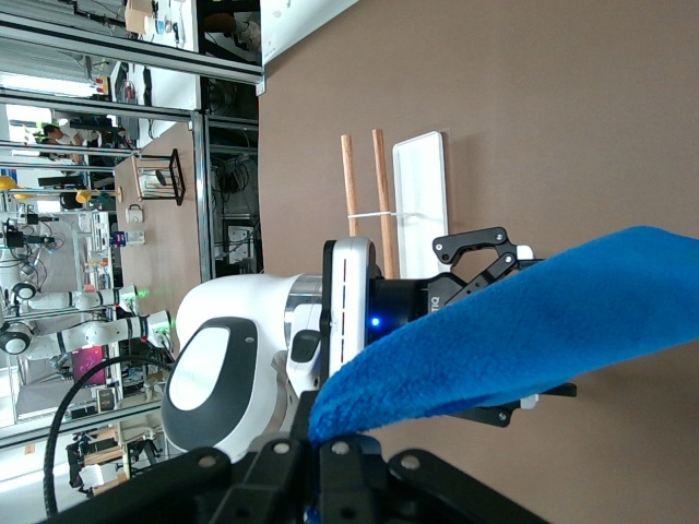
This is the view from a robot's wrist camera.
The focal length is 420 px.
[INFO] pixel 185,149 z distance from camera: 182.2 centimeters
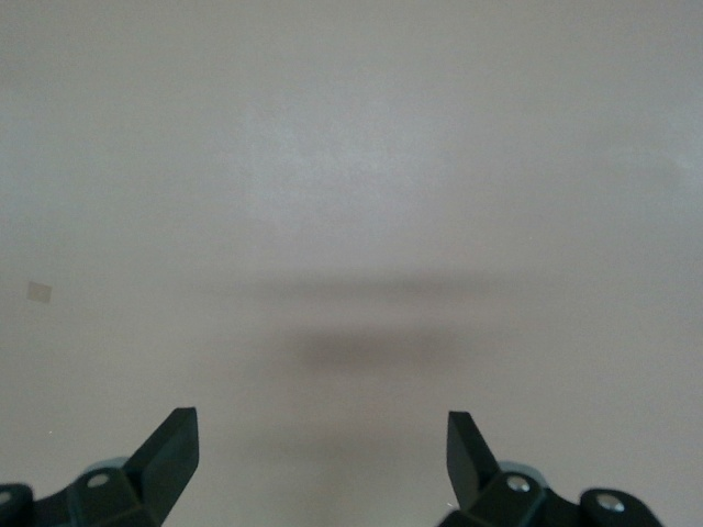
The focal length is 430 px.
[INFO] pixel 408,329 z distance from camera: 56.4 centimeters
